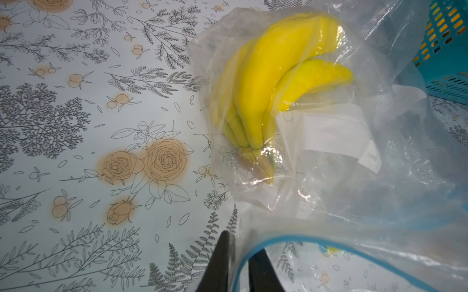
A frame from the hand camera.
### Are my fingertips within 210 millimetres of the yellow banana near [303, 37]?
yes

